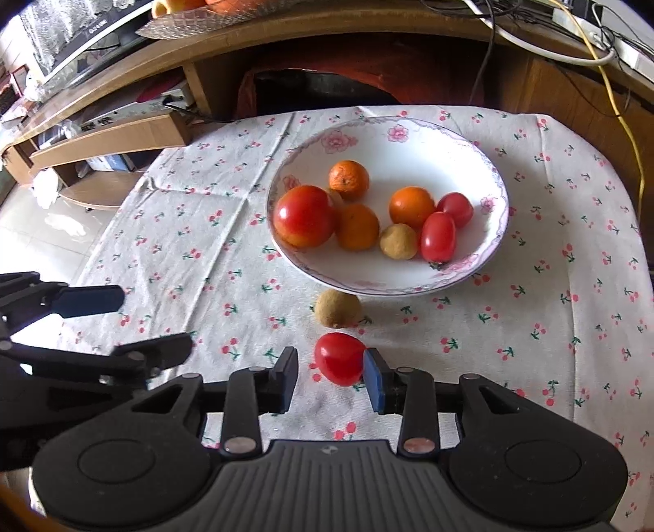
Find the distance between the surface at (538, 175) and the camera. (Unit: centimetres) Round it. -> 23 centimetres
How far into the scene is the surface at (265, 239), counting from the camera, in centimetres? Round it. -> 25 centimetres
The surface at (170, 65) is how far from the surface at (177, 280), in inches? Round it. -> 11 inches
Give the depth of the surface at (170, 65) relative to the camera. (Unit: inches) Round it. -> 10 inches
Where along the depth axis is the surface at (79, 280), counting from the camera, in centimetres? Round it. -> 27 centimetres
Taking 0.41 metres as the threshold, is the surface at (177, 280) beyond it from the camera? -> No
